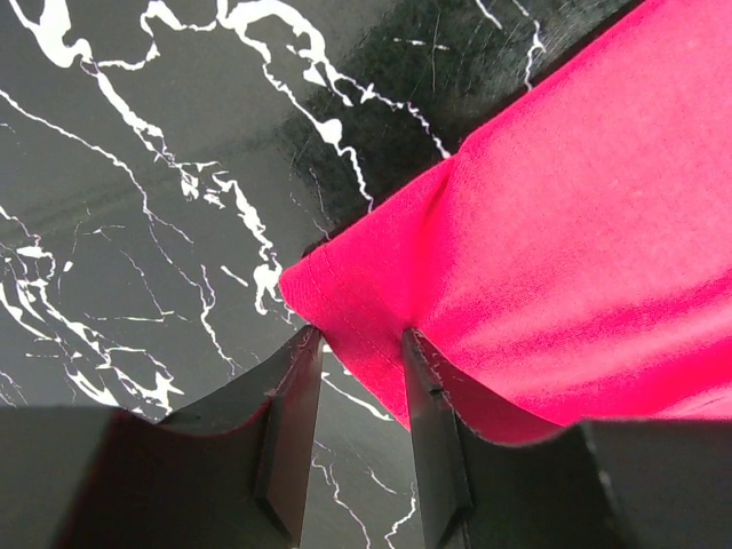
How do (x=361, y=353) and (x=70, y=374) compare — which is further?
(x=70, y=374)

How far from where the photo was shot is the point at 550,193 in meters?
0.115

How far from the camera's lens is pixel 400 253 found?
0.129m

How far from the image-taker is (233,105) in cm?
13.3

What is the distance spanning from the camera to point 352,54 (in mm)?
119

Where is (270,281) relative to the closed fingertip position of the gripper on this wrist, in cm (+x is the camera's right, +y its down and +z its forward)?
(-3.2, -1.8, 0.8)

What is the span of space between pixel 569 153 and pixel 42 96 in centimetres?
16.4

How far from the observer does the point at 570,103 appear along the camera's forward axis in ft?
0.346

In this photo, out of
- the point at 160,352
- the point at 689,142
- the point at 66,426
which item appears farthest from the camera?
the point at 160,352

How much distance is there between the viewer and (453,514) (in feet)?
0.232

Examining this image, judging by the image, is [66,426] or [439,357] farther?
[439,357]

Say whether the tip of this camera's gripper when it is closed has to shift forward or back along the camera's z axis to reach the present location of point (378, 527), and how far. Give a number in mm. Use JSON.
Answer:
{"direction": "forward", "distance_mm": 54}

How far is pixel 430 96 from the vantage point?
120mm

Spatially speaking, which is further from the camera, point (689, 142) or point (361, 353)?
point (361, 353)

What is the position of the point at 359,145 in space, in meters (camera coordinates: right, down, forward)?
(-0.002, -0.039, 0.130)

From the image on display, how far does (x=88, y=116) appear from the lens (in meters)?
0.145

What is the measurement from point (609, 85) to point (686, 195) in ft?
0.111

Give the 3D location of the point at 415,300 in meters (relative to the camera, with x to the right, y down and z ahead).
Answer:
(0.014, 0.006, 0.134)

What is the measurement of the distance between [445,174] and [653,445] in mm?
95

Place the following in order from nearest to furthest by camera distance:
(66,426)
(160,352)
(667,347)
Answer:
(66,426), (667,347), (160,352)

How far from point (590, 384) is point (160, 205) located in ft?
0.499

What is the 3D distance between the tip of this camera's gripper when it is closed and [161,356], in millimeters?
93

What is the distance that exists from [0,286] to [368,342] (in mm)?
165

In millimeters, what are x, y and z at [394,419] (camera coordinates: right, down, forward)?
(10, 54, 172)

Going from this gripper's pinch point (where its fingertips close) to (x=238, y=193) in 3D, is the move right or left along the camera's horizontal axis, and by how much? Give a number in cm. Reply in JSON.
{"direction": "left", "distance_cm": 4.0}

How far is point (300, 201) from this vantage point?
14.1 cm

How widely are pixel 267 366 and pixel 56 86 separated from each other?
12.0 cm
